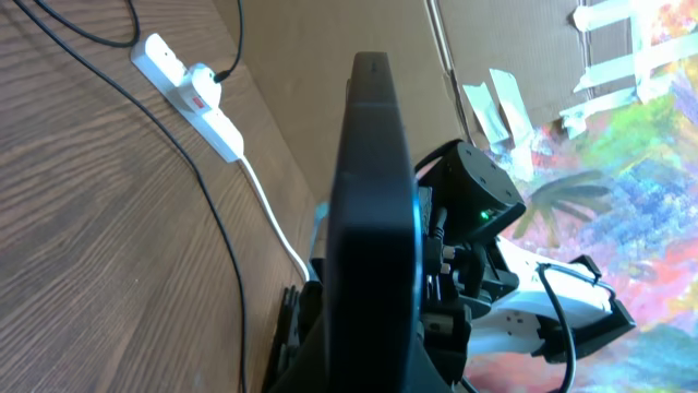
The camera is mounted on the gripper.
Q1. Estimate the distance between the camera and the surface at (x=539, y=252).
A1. Approximately 44 in

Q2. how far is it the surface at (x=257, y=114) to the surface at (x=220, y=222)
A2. Approximately 15 in

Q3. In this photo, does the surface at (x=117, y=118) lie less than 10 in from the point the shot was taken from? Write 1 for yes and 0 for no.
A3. 0

